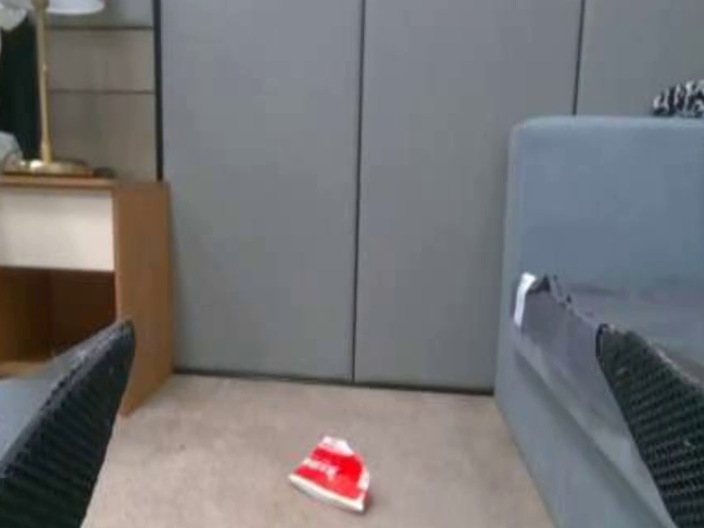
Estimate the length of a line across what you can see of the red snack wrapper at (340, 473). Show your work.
Real size ≈ 13.1 cm
Edges: (307, 457), (367, 487)
Size in the image = √((367 - 307)² + (487 - 457)²) = 67 px
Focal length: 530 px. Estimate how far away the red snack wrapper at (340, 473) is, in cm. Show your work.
Distance = focal length · real size / size in the image = 530 · 13.1 / 67 = 103.6 cm
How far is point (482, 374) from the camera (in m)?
1.52
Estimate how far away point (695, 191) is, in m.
1.17
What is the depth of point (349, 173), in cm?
146.0
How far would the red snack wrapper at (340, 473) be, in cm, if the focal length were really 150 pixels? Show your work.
Distance = focal length · real size / size in the image = 150 · 13.1 / 67 = 29.3 cm
